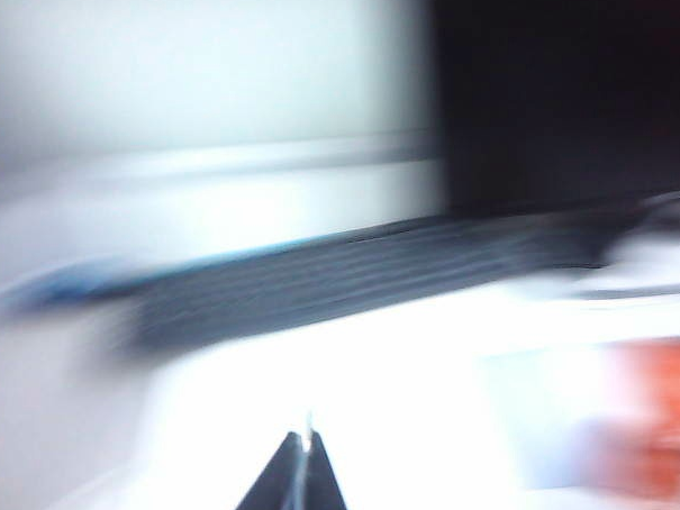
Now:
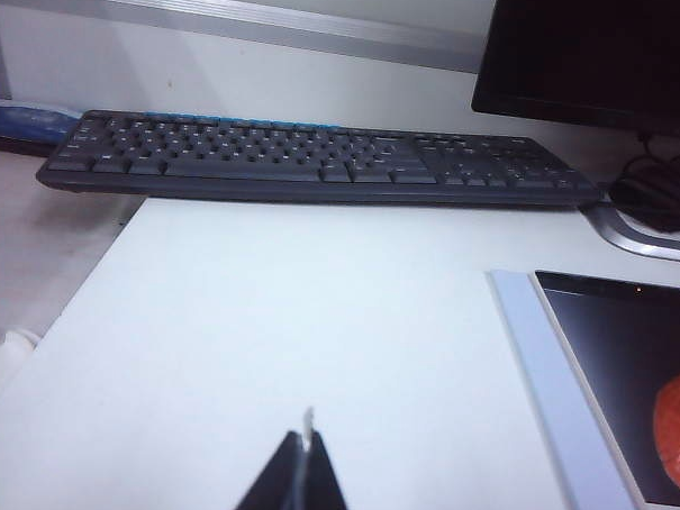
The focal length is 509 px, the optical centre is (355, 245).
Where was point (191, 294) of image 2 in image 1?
[223, 448]
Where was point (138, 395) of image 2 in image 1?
out of view
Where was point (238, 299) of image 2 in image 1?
[257, 444]
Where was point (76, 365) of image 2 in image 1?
out of view
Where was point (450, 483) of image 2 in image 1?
out of view
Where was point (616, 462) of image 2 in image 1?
out of view
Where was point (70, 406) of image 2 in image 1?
out of view
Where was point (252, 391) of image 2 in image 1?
out of view
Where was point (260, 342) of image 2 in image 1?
hidden
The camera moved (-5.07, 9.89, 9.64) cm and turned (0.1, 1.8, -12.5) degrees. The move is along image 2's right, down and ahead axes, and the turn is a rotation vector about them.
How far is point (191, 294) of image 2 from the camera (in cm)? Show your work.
In image 1: (223, 448)
Lens distortion: small
Corrected for the turn = (223, 448) rotated by (-0.1, -1.8, 12.5) degrees = (164, 416)
Disparity in y = 416 − 294 = 122 px
Pixels from centre = 416 − 245 = 171 px
Depth = (focal length × move down − pixels from centre × move ahead) ÷ disparity = (509 × 9.89 − 171 × 9.64) ÷ 122 = (5034.01 − 1648.44) ÷ 122 = 3385.57 ÷ 122 = 27.8 cm
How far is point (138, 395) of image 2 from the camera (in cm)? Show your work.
In image 1: out of view, so can't triangulate
Estimated depth ≈ 21.9 cm
